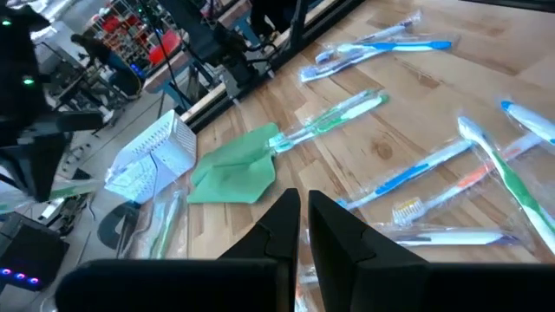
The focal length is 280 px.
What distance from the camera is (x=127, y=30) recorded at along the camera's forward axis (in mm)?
4975

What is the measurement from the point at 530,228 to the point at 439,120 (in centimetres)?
14.8

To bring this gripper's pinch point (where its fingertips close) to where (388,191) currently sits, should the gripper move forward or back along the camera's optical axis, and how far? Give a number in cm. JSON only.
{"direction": "forward", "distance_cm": 19.0}

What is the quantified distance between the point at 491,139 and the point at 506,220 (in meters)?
0.084

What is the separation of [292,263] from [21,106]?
0.375m

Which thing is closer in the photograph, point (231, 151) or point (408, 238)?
point (408, 238)

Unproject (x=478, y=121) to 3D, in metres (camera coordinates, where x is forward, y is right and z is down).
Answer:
(0.290, 0.208, -0.038)

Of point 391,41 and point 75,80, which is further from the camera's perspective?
point 75,80

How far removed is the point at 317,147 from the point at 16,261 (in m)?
3.453

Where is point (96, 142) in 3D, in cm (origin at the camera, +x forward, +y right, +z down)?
(502.7, -329.5, -28.7)

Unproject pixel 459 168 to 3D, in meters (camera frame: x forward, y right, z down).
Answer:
(0.271, 0.175, 0.010)

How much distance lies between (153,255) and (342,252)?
0.482 m

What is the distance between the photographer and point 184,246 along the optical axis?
1.486 feet

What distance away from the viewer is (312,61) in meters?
0.593

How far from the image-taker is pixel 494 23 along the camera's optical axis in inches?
14.32

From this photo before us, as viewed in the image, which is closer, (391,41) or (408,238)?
(408,238)

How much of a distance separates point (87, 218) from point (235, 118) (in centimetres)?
345.0

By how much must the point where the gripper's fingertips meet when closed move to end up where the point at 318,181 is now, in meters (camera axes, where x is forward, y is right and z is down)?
(0.261, 0.042, 0.011)

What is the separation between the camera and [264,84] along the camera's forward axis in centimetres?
66.3

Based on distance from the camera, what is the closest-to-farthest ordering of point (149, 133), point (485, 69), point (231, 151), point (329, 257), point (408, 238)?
point (329, 257)
point (408, 238)
point (485, 69)
point (231, 151)
point (149, 133)

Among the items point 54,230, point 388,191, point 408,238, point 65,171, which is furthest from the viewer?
point 65,171

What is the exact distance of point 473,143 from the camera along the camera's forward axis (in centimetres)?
27.0

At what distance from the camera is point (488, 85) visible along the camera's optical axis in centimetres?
31.1

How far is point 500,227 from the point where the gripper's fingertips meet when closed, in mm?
204

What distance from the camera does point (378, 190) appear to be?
0.307 meters

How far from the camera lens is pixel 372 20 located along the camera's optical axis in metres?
0.558

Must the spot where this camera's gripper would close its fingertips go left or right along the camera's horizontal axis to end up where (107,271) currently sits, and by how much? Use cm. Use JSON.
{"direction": "left", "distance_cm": 3.2}
